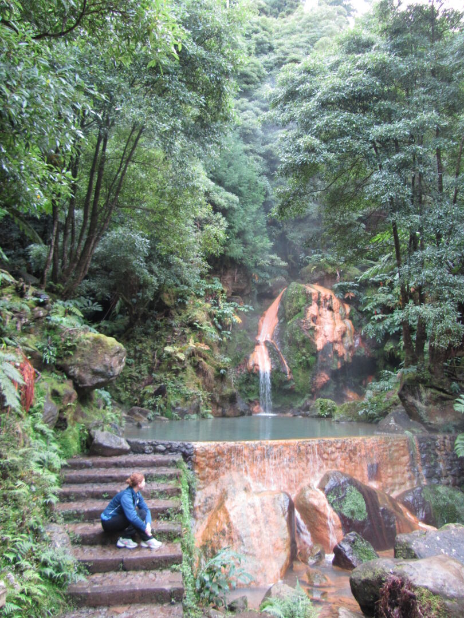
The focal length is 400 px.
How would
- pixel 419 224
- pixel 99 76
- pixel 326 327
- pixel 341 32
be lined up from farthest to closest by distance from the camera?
pixel 326 327 > pixel 341 32 > pixel 419 224 > pixel 99 76

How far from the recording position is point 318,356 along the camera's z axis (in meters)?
17.2

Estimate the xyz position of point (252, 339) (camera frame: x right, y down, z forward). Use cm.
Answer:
(95, 143, 1880)

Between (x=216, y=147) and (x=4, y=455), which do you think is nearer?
(x=4, y=455)

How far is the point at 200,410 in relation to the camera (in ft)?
44.0

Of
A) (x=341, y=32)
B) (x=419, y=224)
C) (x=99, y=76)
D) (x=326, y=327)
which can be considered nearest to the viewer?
(x=99, y=76)

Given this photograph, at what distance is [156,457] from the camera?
253 inches

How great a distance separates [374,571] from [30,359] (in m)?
5.70

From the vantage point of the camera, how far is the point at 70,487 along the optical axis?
17.3ft

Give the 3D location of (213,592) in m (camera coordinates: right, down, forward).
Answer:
(-0.20, 3.21, 4.55)

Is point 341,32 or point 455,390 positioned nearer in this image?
point 455,390

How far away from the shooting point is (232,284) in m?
20.0

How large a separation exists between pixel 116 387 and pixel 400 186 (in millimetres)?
10059

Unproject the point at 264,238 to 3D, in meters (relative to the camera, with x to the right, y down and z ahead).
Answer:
(1.65, -3.51, 20.14)

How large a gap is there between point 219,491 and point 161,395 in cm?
653

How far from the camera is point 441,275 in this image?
8.80 meters

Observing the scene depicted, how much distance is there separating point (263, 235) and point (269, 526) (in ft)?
53.0

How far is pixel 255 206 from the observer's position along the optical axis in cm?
1958

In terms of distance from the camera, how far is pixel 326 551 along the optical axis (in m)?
6.74

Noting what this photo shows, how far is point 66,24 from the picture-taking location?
512cm

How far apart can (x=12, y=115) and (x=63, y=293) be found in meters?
5.54

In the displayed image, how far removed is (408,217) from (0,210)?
27.4 ft

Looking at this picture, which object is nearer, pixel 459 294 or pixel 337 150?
pixel 459 294
